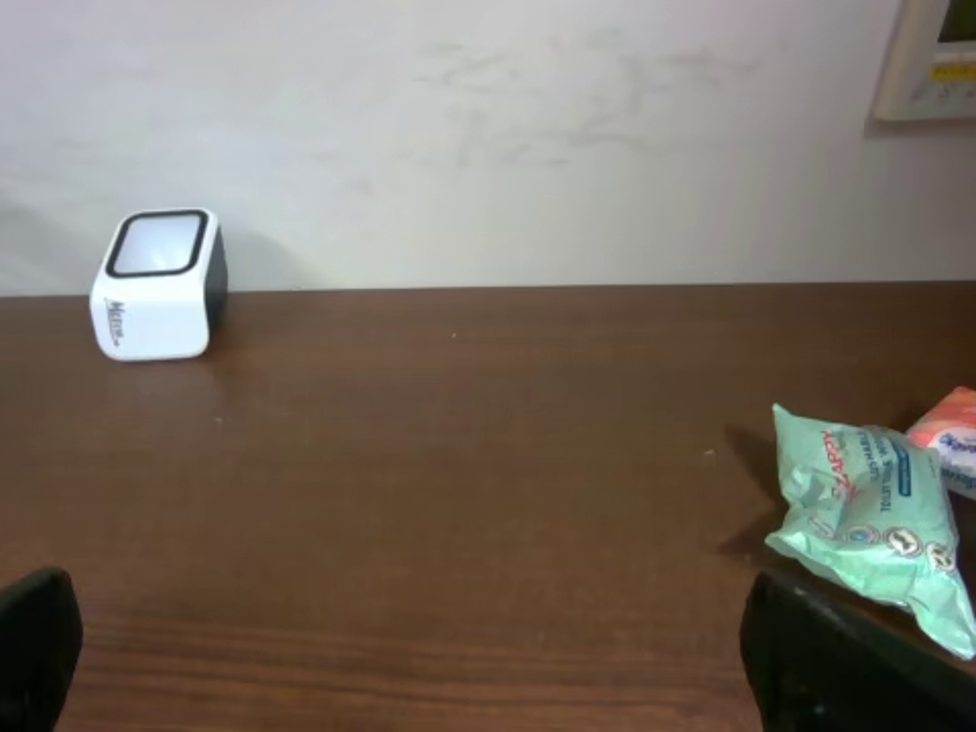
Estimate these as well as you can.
Relative to where the hand is now, is the green packet at (867,531) left or right?
=> Right.
Depth estimate for the green packet at (867,531), please. Give it in centimeters.
=> Approximately 28.7 cm.
